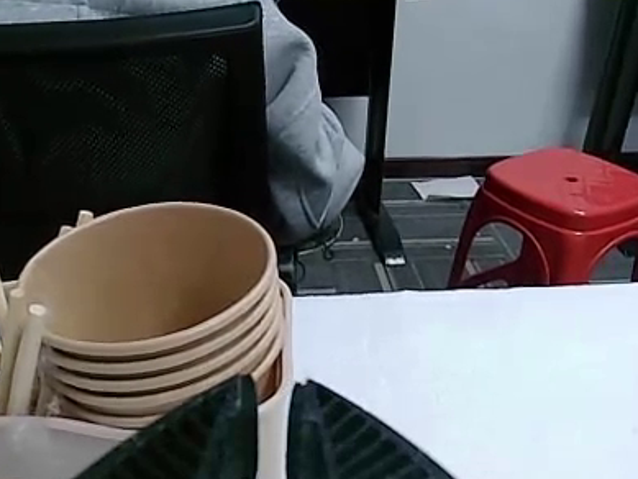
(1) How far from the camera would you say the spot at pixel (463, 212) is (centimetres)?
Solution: 208.4 cm.
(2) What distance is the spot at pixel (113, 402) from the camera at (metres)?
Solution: 0.186 m.
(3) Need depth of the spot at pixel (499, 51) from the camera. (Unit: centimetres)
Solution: 209.9 cm.
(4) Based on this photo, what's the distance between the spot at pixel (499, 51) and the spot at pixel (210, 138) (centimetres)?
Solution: 163.2 cm.
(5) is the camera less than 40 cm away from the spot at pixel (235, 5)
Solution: Nope.
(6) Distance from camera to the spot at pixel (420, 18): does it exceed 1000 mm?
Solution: Yep.
